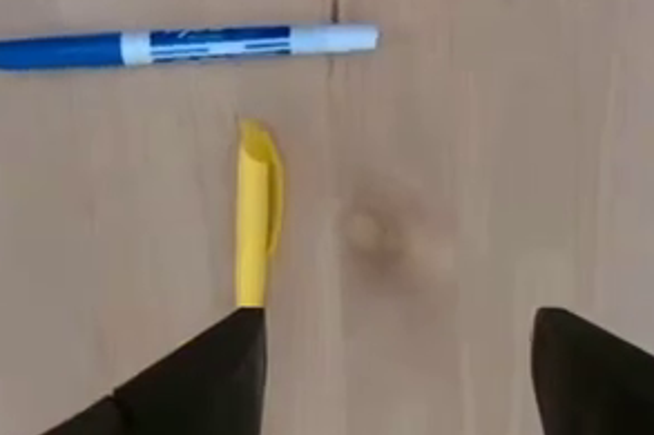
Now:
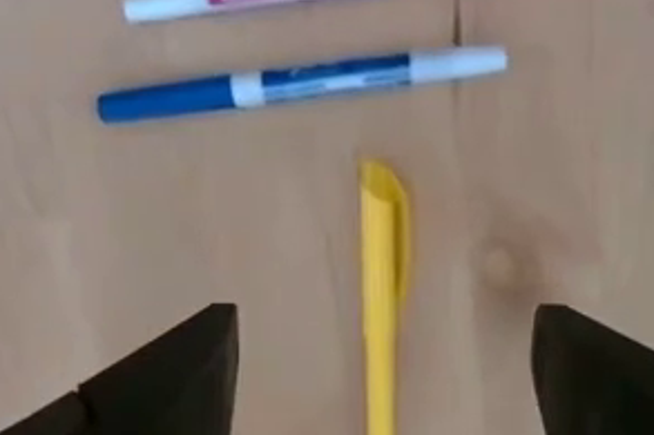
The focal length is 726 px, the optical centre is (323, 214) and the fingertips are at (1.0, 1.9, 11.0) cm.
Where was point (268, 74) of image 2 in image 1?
[157, 35]
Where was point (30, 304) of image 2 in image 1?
out of view
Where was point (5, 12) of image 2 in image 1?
out of view
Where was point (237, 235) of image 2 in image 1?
[118, 189]
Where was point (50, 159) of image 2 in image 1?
out of view
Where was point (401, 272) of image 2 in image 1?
[273, 232]
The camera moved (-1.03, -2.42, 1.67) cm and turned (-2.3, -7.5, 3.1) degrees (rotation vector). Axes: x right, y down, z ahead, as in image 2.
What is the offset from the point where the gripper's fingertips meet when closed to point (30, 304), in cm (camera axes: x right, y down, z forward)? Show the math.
Same point in image 1: out of view, so can't triangulate
Depth ≈ 26.1 cm
Right of the camera = (x − centre x) × depth / focal length = (30 − 323) × 26.1 / 726 = -10.5 cm
Down from the camera = (y − centre y) × depth / focal length = (304 − 214) × 26.1 / 726 = 3.2 cm
From the fingertips = (right, down, depth) − fingertips = (-10.5, 3.2, 26.1) − (1.0, 1.9, 11.0) = (-11.5, 1.3, 15.1) cm
Is that point where the fingertips would close? no
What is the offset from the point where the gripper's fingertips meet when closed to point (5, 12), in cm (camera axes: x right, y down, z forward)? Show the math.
Same point in image 1: out of view, so can't triangulate
Depth ≈ 24.1 cm
Right of the camera ≈ -10.7 cm
Down from the camera ≈ -6.8 cm
From the fingertips = (right, down, depth) − fingertips = (-10.7, -6.8, 24.1) − (1.0, 1.9, 11.0) = (-11.7, -8.7, 13.1) cm
Is that point where the fingertips would close? no
